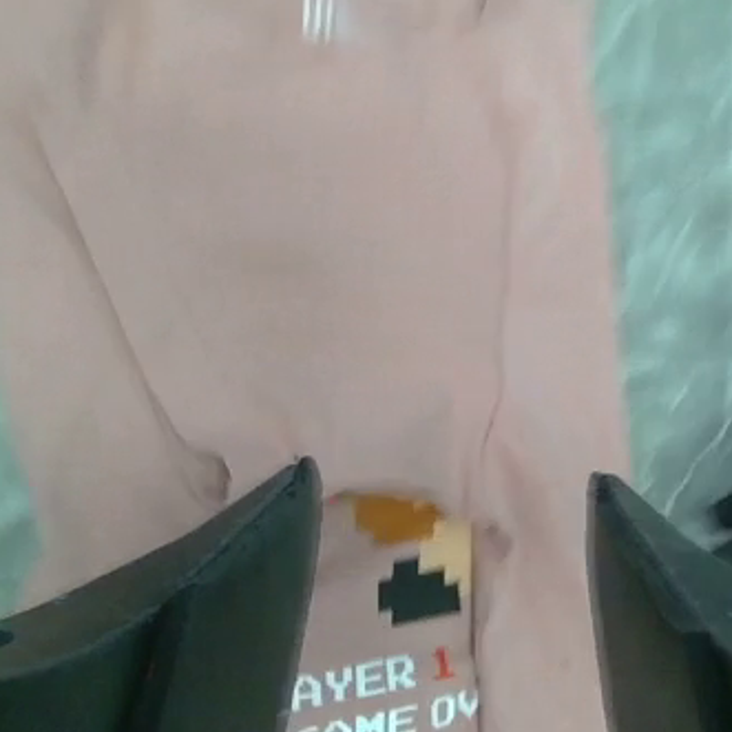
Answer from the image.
To line up with the pink fabric at (284, 231), the gripper must shift left.
The camera is separated from the pink fabric at (284, 231) by 35.9 centimeters.
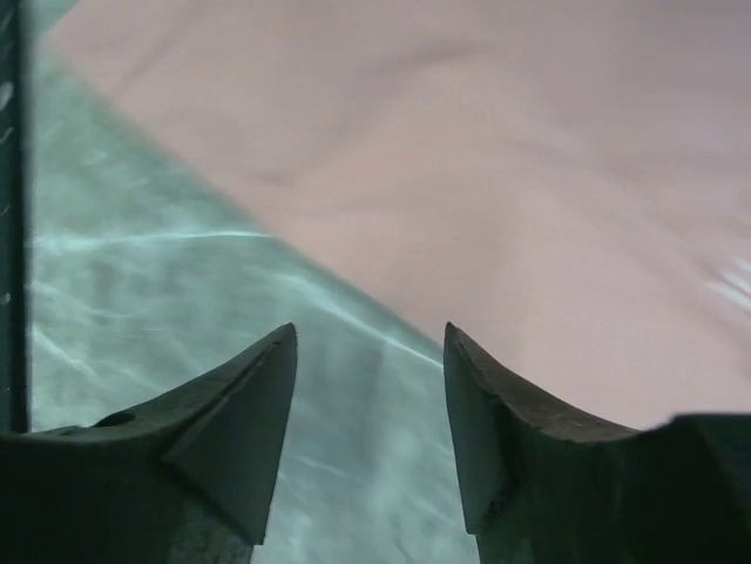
To line up with the pink fabric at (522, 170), the gripper must shift right.
The camera is separated from the pink fabric by 19.5 centimeters.
